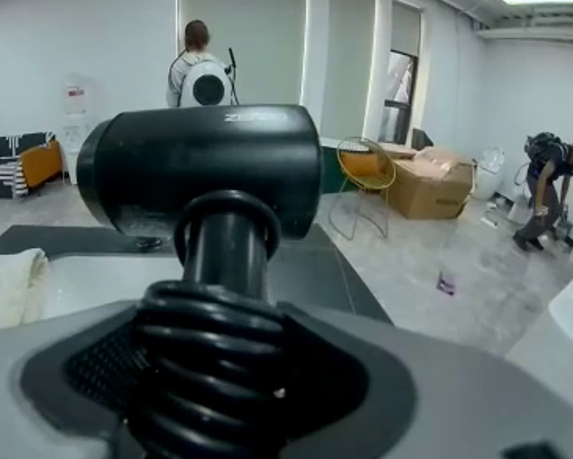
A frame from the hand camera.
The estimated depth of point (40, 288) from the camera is 0.268 metres.
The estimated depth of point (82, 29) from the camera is 1.343 metres.
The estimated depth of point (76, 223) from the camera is 1.501 metres.
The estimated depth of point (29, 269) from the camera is 0.252 metres.
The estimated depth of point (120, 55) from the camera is 1.688 metres.
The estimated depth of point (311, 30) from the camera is 2.275 metres.
